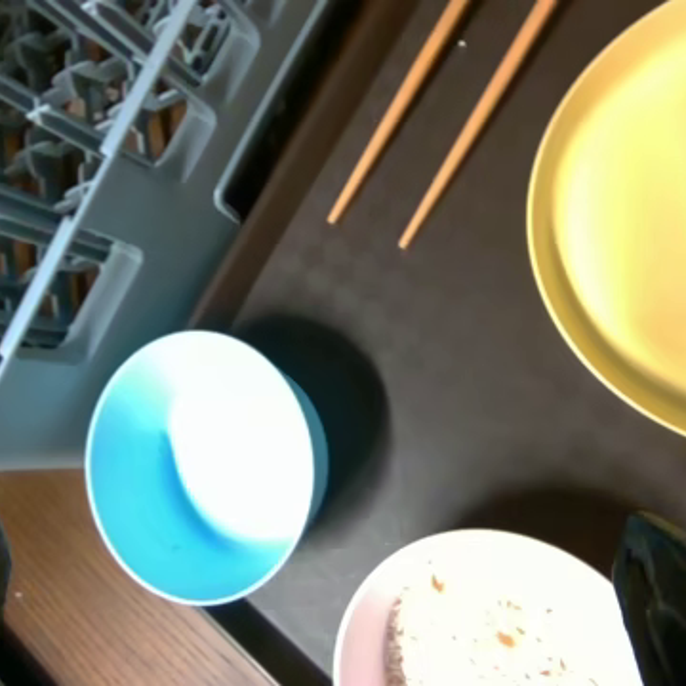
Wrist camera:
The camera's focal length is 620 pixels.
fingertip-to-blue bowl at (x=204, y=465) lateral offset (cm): left: 5.2
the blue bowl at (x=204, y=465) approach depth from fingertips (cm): 19.4
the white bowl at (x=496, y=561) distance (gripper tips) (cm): 16.9
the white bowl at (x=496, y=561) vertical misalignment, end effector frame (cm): down: 10.5
